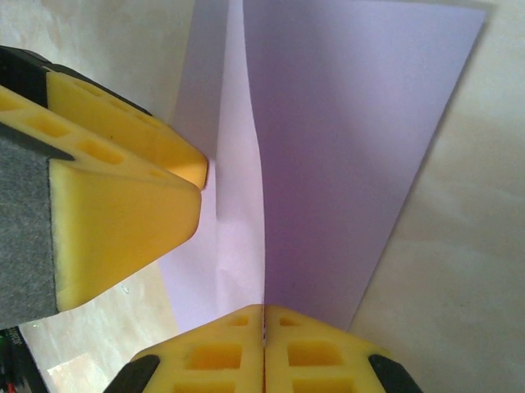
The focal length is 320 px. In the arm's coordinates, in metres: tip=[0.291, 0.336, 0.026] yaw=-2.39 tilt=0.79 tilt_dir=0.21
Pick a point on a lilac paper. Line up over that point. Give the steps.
Lilac paper: pixel (354, 78)
Spot straight below the gripper: (293, 306)
Gap right in the picture: about 0.020 m
Gap up in the picture: about 0.068 m
Picture right, in the arm's axes = (cos(yaw), sin(yaw)) = (cos(-2.39), sin(-2.39)) = (-0.731, -0.683)
Picture up, in the arm's axes = (-sin(yaw), cos(yaw)) = (0.683, -0.731)
Move = gap right * picture right + gap up * picture up = 0.020 * (-0.731, -0.683) + 0.068 * (0.683, -0.731) = (0.032, -0.063) m
Target = tip + move = (0.291, 0.336) + (0.032, -0.063) = (0.323, 0.273) m
Length of the move = sqrt(0.032^2 + (-0.063)^2) = 0.071 m
Lined up already (within 0.02 m)? 0.071 >= 0.02, so no
